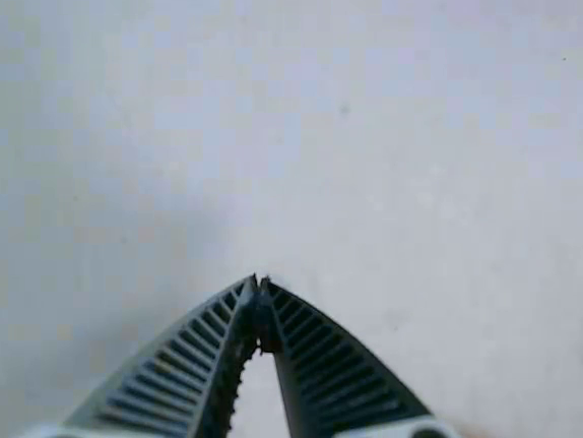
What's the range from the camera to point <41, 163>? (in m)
Estimated at 0.146m.
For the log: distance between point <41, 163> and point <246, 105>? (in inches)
The distance is about 2.7in.
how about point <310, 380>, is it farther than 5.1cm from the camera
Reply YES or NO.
YES.
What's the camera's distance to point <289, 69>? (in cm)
It's 16.3cm away.
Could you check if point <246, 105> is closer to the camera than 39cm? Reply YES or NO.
YES.
